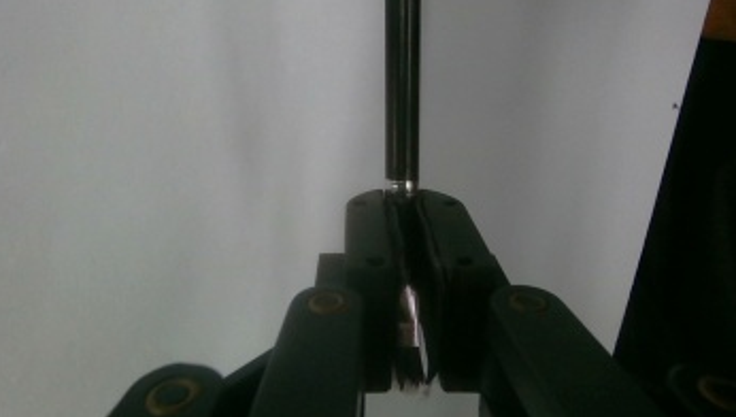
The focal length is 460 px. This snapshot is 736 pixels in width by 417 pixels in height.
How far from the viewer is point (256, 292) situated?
15.3 cm

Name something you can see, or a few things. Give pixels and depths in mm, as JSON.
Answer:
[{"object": "held brush", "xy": [400, 62], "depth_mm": 113}]

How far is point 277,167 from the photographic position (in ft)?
0.495

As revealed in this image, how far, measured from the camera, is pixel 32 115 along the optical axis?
13.8 centimetres

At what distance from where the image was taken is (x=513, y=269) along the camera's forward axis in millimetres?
166

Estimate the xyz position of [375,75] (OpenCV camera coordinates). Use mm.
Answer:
(2, -44, 153)

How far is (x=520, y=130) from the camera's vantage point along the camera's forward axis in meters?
0.162

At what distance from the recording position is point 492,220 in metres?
0.164

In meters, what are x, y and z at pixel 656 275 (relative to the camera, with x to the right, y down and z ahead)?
(0.153, 0.036, 0.248)

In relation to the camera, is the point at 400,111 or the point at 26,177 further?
the point at 26,177

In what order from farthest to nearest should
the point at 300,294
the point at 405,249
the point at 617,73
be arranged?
1. the point at 617,73
2. the point at 405,249
3. the point at 300,294

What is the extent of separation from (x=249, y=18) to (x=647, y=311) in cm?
25.7

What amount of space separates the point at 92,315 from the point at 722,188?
10.44 inches

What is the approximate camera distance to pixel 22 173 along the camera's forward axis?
0.457ft

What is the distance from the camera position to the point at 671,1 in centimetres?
16.5

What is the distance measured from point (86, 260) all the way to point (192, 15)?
0.085m

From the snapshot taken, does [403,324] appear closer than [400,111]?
Yes

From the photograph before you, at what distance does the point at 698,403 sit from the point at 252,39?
0.465ft
